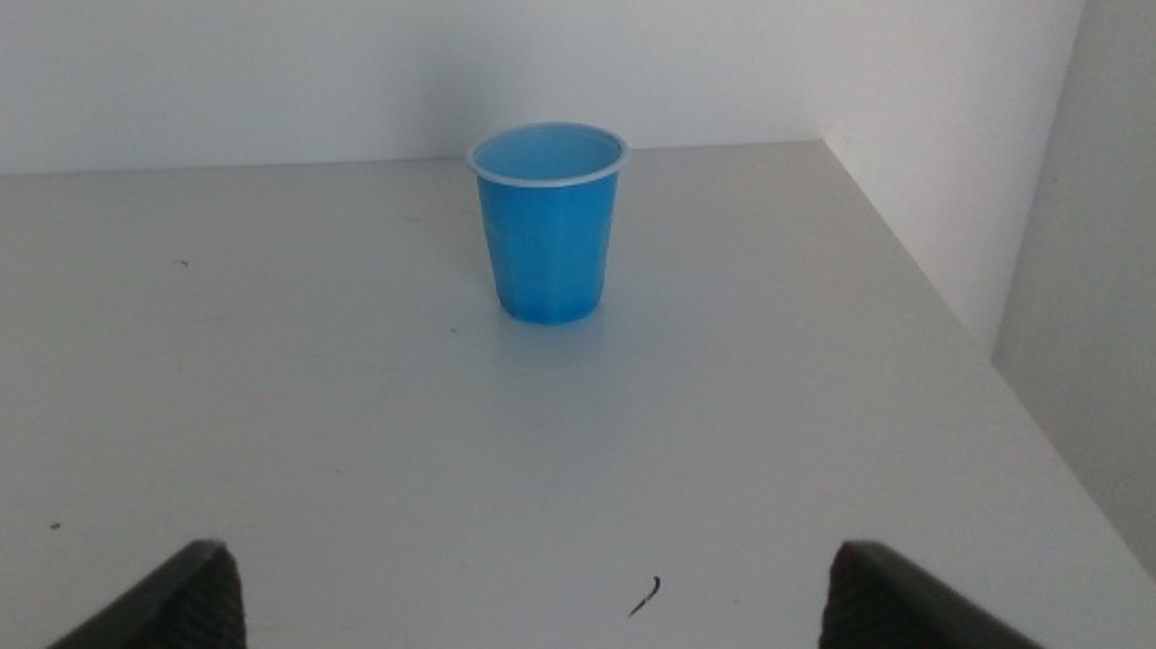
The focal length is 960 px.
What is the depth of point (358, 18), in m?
0.58
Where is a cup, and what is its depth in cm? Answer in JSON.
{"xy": [548, 220], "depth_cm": 40.6}
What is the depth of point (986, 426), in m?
0.36
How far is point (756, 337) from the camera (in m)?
0.43
